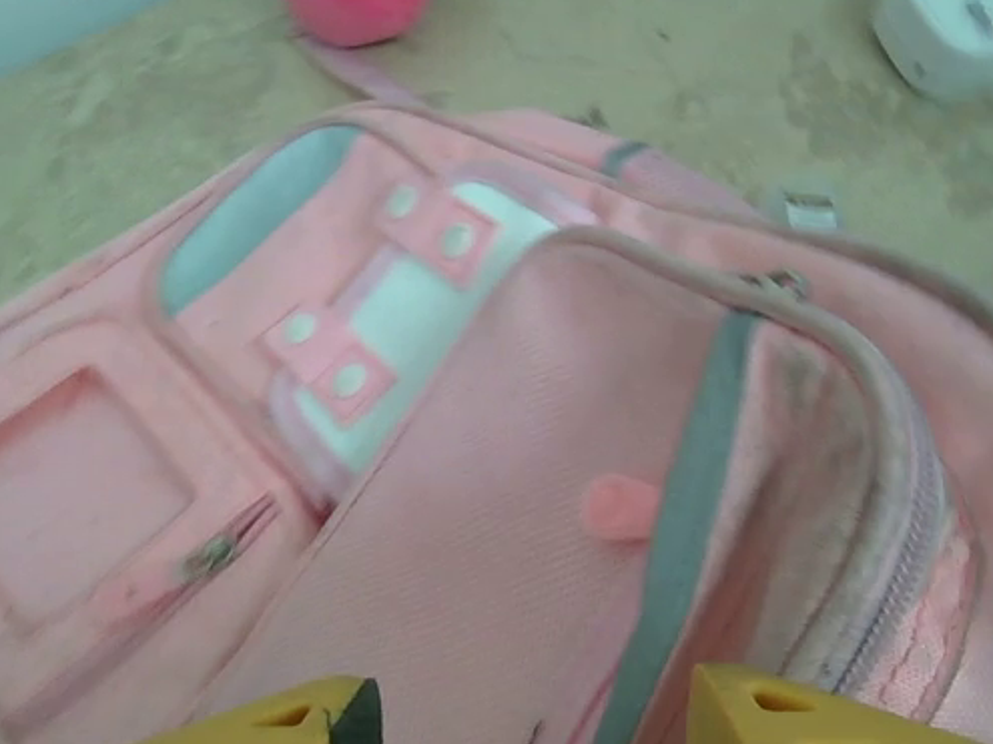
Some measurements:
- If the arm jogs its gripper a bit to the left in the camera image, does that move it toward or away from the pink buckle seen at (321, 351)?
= toward
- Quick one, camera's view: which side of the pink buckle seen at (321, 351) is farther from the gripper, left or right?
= left
